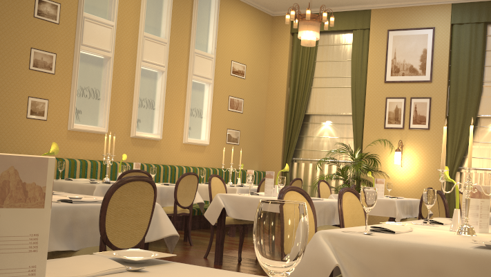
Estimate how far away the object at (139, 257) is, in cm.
169.1
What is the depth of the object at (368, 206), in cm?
307.5
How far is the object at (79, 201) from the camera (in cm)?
388.4
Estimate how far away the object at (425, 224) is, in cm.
386.0
